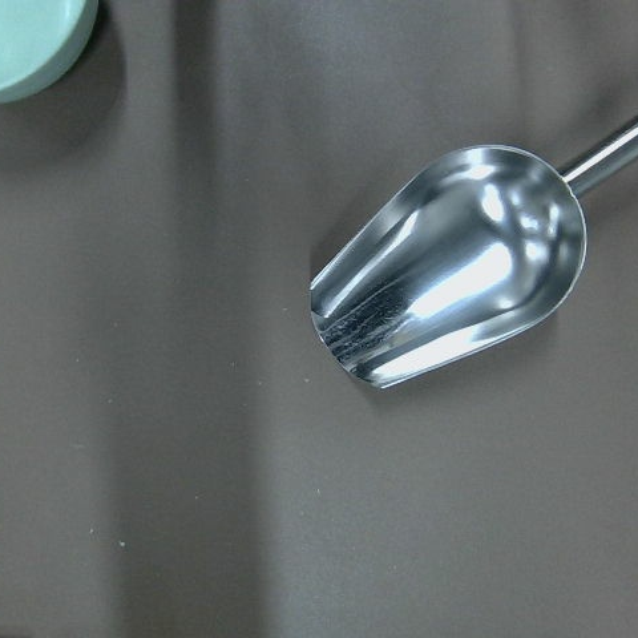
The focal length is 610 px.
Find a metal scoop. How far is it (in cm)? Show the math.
Pixel: (471, 255)
Endpoints: (501, 147), (564, 297)
Span in pixels = sqrt((564 - 501)**2 + (297 - 147)**2) = 163 px
Real span ~ 8.2 cm
Distance from the camera = focal length * real span / span in pixels = 610 * 8.2 / 163 = 30.7 cm
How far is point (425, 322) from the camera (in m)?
0.321
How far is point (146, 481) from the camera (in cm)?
35.1
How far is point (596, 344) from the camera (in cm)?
33.8
